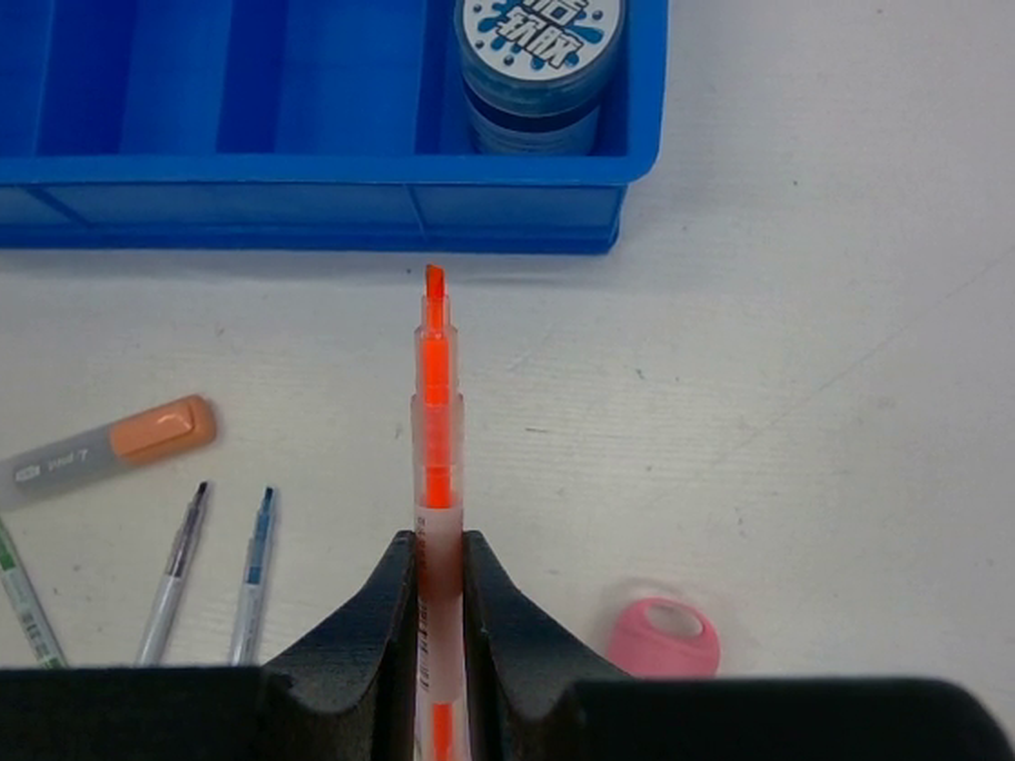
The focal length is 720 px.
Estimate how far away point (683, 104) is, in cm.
33.0
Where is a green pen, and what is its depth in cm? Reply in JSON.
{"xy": [28, 609], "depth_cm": 33.7}
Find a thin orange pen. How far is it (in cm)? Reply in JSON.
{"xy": [436, 407], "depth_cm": 13.1}
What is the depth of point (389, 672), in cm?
7.9
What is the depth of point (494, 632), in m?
0.089
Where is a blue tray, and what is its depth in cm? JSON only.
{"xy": [80, 82], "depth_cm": 32.9}
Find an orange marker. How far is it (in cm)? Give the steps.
Position in the image: (173, 427)
Opposite edges: (90, 430), (105, 477)
Size in pixels = √((105 − 90)² + (477 − 430)²) = 49 px
Actual size ≈ 2.3 cm
Distance from the camera = focal length × actual size ÷ size in pixels = 720 × 2.3 ÷ 49 = 33.8 cm
